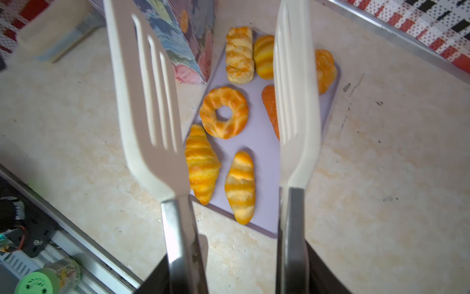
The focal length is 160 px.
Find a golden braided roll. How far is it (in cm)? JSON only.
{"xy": [203, 161], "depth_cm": 30.9}
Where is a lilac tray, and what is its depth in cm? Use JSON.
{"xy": [257, 140], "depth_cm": 35.7}
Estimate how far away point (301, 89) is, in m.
0.063
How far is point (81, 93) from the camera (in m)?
0.386
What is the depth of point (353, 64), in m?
0.373
